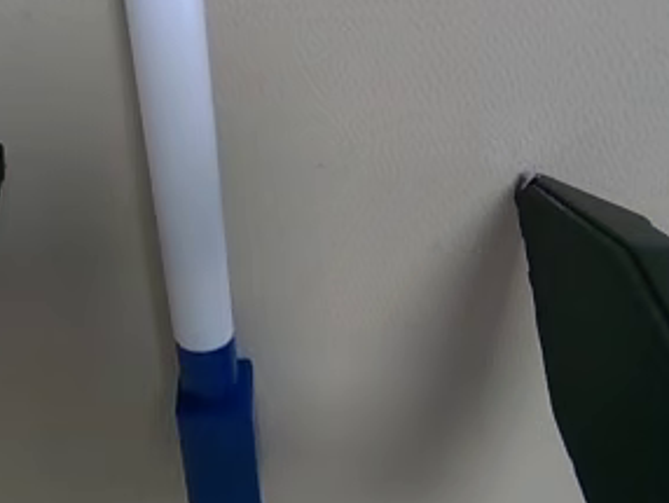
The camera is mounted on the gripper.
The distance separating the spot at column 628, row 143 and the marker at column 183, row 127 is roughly 0.060m.
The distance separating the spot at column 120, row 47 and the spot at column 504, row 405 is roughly 0.084m.
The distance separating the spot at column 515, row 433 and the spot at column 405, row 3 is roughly 0.076m.
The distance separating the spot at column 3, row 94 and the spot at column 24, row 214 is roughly 0.019m.
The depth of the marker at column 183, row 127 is 0.124m.
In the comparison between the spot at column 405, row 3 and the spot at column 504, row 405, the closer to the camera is the spot at column 405, row 3.
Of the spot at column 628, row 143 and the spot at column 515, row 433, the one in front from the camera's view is the spot at column 628, row 143.
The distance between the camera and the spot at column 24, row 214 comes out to 0.131m.
